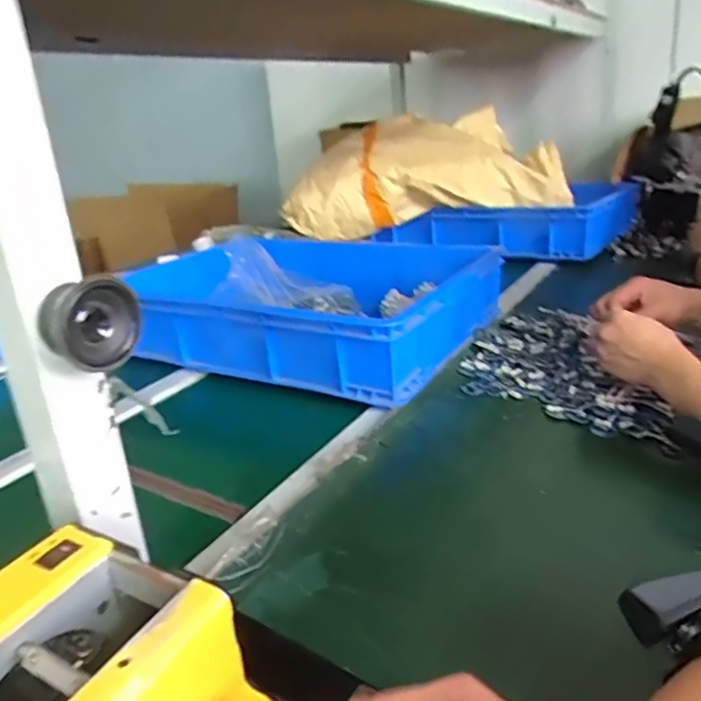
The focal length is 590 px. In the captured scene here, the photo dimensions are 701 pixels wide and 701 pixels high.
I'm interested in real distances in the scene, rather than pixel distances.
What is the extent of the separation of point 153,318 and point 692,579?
77.0cm

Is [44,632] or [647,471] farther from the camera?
[647,471]

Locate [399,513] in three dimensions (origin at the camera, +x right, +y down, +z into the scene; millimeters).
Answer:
(47, 157, 570)

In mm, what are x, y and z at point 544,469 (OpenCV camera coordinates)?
(201, 123, 609)

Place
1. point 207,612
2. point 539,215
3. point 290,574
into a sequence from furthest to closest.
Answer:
point 539,215, point 290,574, point 207,612

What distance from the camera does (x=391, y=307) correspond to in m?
1.035

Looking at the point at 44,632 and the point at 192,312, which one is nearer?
the point at 44,632

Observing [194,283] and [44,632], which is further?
[194,283]

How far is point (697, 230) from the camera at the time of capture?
133.7cm

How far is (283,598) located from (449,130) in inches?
46.49

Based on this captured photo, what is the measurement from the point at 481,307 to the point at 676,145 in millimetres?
1131

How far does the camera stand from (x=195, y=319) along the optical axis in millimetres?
863

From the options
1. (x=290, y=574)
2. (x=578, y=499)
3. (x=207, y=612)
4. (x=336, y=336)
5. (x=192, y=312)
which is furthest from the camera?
(x=192, y=312)

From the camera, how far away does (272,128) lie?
9.059 feet

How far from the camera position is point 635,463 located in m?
0.627

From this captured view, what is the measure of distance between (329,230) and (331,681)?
1117 millimetres

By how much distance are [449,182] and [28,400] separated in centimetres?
121.0

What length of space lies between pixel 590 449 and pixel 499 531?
0.563 feet

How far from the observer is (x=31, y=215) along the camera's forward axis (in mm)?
323

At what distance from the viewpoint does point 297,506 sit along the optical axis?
0.570 metres

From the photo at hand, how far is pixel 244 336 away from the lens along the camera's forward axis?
0.829m

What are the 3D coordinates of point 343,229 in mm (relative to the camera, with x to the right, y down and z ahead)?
(-16, -290, 1405)

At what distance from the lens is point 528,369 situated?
81.8cm
